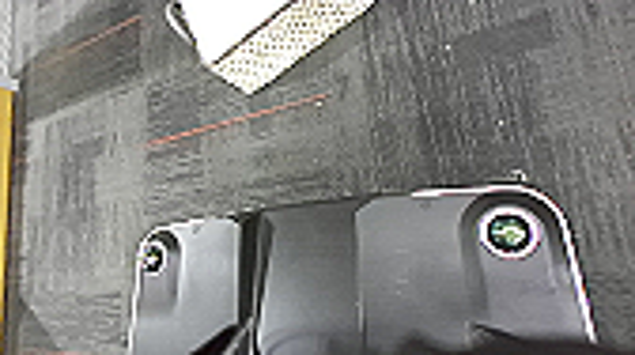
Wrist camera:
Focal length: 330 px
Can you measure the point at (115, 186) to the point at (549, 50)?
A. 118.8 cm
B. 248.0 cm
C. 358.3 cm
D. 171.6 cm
A
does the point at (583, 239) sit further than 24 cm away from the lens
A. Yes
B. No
A
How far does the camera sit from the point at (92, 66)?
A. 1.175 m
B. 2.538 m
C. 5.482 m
A
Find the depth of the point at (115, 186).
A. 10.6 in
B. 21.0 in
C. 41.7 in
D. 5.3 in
C
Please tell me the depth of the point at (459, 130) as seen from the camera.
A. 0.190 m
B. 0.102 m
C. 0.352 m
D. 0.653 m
D
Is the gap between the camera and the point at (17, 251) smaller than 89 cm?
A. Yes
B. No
B
